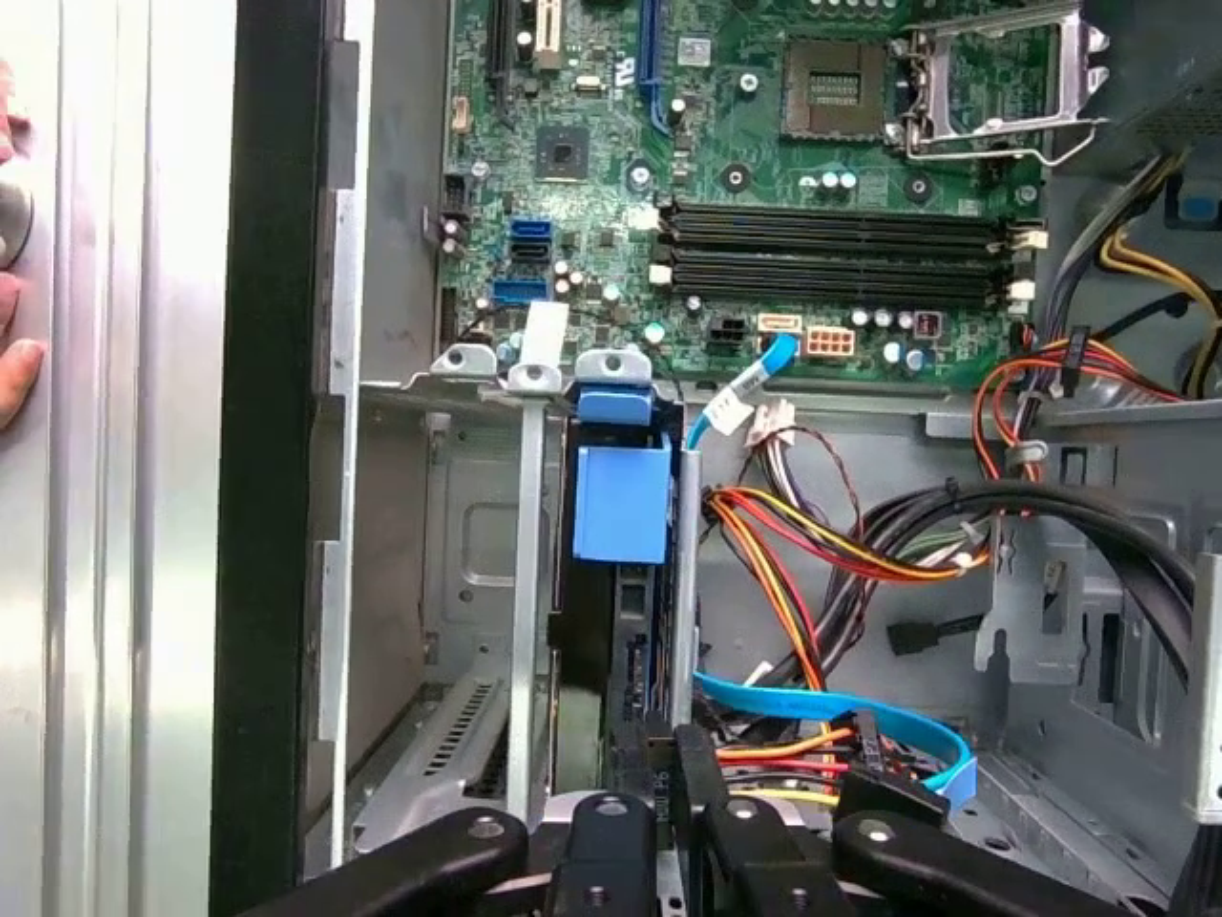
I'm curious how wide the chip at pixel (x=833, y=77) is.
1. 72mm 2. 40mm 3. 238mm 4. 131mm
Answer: 2. 40mm
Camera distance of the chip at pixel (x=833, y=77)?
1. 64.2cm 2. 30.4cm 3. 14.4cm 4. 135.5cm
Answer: 2. 30.4cm
